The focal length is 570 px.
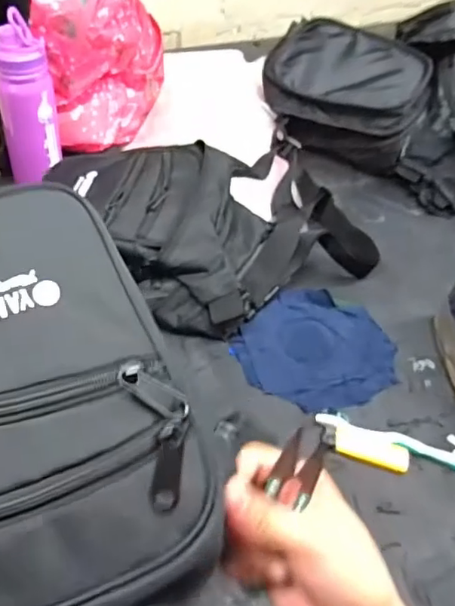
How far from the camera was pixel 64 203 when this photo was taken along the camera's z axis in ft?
1.042

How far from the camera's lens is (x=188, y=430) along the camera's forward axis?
29.0 cm

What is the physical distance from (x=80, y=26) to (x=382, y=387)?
0.595m

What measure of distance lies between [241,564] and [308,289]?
44.5 centimetres

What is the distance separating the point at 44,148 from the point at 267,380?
464 millimetres

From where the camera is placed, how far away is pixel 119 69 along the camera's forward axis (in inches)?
34.33

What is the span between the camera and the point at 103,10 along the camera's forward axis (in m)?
0.738

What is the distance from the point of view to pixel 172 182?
2.304 ft

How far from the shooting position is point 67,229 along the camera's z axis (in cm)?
31.2

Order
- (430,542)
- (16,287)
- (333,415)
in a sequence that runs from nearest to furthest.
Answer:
(16,287), (430,542), (333,415)

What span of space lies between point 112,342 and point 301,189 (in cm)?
63.3

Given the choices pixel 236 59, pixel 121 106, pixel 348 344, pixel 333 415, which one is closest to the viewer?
pixel 333 415

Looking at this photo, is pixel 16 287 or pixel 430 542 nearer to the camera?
pixel 16 287

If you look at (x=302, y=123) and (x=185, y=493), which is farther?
(x=302, y=123)

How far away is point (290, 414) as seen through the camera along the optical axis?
0.608 metres

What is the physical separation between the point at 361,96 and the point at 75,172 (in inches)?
17.56

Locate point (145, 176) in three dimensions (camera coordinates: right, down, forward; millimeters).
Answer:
(-106, -161, 711)

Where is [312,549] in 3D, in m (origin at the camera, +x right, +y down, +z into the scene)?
(0.040, 0.123, 0.300)

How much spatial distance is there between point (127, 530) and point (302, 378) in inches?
15.45

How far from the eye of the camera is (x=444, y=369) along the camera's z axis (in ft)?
2.227

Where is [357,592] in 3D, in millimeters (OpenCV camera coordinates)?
(61, 141, 296)

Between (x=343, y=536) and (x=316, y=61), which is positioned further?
(x=316, y=61)

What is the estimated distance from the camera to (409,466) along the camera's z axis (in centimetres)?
58.1
